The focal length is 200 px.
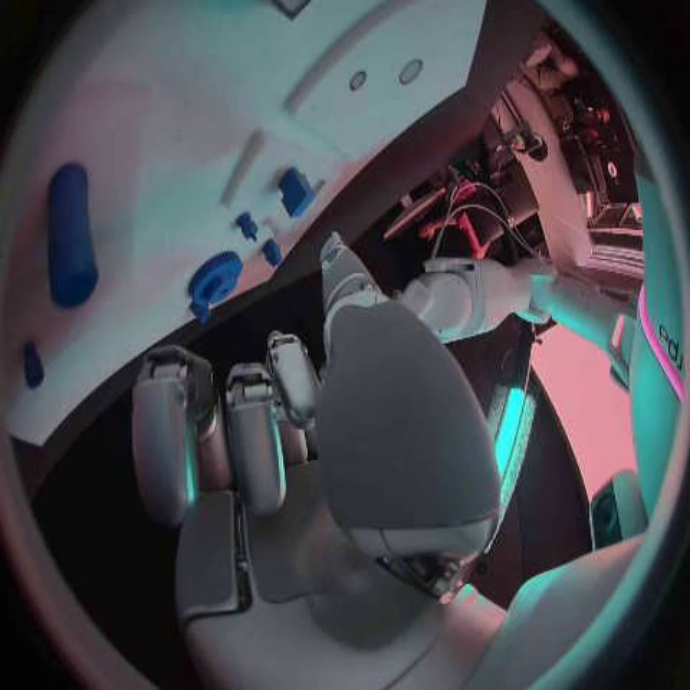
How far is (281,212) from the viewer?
174 mm

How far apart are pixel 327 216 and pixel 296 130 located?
0.193 meters

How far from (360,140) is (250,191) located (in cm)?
10.6

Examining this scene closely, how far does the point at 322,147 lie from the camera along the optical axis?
12.1cm

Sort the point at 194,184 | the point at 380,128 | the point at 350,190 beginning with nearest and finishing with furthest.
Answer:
1. the point at 194,184
2. the point at 380,128
3. the point at 350,190

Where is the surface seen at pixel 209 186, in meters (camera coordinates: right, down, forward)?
(-0.076, -0.075, 0.084)

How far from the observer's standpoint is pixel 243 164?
0.090 m

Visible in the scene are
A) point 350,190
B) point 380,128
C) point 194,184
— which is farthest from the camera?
point 350,190

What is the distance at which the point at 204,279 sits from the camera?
0.148 m

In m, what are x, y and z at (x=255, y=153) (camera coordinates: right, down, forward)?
(-0.049, -0.090, 0.086)

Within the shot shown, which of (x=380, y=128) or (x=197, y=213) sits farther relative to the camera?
(x=380, y=128)

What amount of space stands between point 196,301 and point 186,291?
14 mm

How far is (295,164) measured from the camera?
12.0 cm

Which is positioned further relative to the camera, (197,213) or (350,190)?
(350,190)

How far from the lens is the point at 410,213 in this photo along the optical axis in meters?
1.273

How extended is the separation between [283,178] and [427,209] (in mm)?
1506

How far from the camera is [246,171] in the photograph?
9.3cm

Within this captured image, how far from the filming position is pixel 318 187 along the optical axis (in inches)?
6.76

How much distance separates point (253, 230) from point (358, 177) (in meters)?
0.157

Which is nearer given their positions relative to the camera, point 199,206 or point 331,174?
point 199,206

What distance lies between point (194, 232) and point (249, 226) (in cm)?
4.6

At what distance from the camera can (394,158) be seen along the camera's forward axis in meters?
0.224

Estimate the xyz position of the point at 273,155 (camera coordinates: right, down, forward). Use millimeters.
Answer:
(-42, -97, 98)
